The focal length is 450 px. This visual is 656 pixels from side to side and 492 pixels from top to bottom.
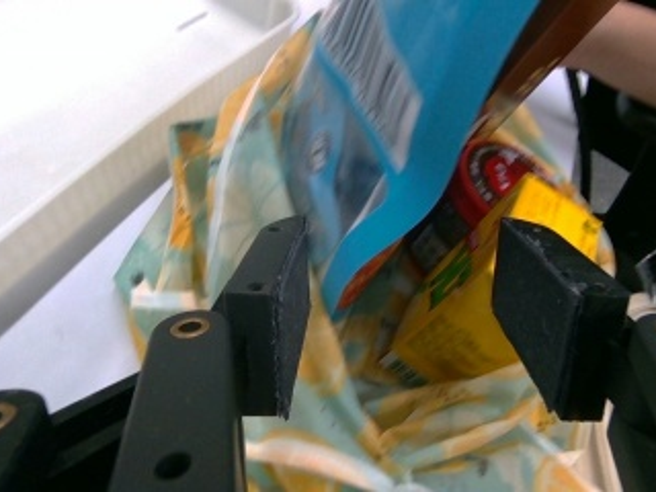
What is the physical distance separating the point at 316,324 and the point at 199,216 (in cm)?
8.7

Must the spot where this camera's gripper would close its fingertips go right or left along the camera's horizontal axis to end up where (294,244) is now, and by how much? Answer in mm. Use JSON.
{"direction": "left", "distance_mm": 25}

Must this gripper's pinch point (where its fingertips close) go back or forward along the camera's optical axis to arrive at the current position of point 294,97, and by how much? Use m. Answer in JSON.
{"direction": "forward", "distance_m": 0.041}

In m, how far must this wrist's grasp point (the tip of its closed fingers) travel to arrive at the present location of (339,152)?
0.04

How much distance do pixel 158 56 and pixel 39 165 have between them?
0.380 feet

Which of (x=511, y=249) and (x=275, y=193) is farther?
(x=275, y=193)

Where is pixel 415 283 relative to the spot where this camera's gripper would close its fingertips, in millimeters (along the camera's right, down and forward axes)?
(36, 16, 159)

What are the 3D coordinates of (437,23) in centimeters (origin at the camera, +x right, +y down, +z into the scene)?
(2.1, -4.2, 8.3)

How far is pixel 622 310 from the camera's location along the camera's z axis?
7.1 cm

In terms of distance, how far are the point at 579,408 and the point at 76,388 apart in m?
0.20

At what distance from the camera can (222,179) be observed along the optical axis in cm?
16.5

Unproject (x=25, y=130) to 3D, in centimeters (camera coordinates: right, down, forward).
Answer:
(-16.5, -6.3, 25.4)

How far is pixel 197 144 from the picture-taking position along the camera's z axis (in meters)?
0.23

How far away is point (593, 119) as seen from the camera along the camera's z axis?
45.2 centimetres

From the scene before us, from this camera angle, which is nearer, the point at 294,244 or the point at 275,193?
the point at 294,244

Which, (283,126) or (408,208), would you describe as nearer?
(408,208)

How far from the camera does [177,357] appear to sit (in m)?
0.07

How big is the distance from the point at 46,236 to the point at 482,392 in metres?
0.20

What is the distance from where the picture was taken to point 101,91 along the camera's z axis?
0.927 feet

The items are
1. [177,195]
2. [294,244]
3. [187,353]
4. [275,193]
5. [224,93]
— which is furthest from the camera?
[224,93]

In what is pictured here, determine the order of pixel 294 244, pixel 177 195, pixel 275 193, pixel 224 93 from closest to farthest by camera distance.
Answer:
pixel 294 244
pixel 275 193
pixel 177 195
pixel 224 93

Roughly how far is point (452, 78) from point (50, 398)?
0.660ft

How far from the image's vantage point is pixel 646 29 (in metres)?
0.32

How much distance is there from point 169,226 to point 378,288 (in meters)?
0.12

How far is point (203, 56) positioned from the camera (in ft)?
1.06

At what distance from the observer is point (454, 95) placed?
0.09 metres

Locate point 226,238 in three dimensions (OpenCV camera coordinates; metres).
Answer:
(-0.037, -0.003, 0.166)
